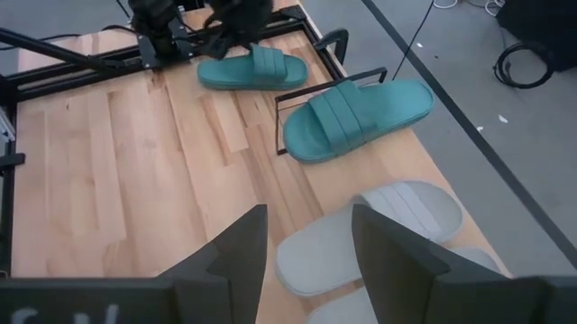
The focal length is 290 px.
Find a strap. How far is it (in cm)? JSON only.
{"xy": [271, 72], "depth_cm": 65.0}
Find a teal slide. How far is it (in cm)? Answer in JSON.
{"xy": [349, 115], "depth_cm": 41.7}
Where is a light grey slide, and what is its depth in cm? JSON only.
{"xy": [317, 266], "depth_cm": 34.8}
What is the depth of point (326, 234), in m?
0.370
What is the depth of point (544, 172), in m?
1.513
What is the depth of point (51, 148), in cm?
62.4
